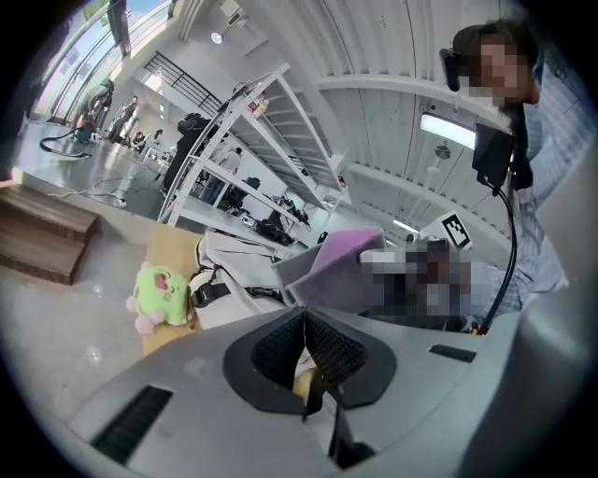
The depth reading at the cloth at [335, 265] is 18 cm.
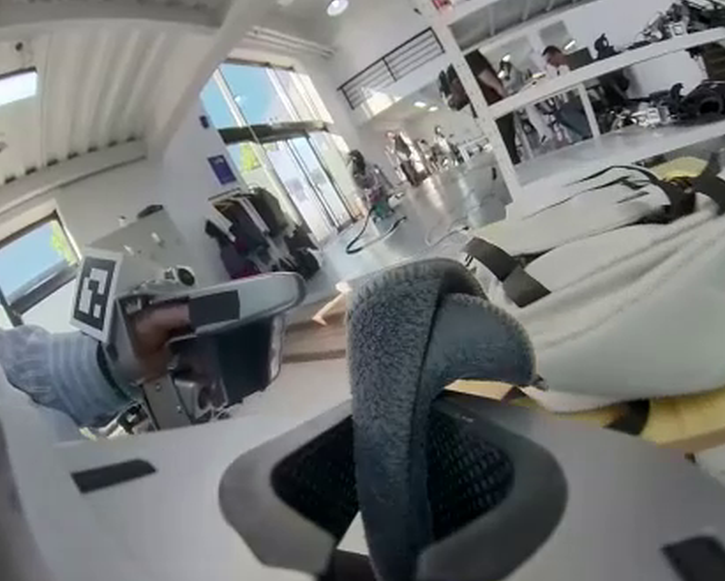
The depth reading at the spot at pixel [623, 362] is 13 cm.
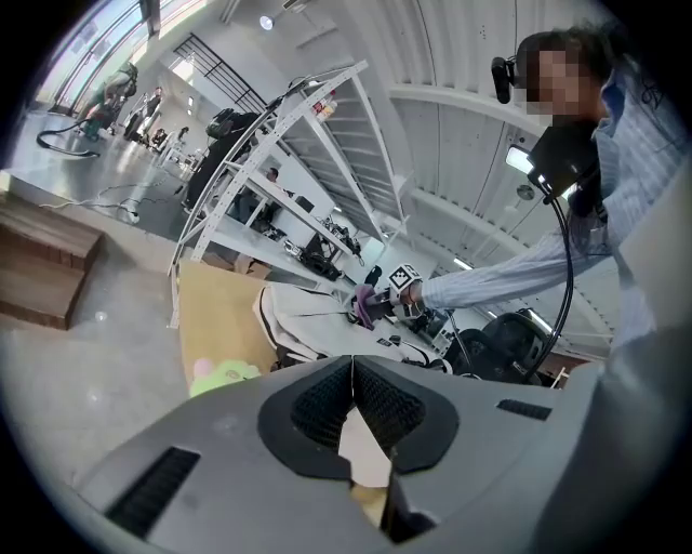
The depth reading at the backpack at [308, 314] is 31 cm.
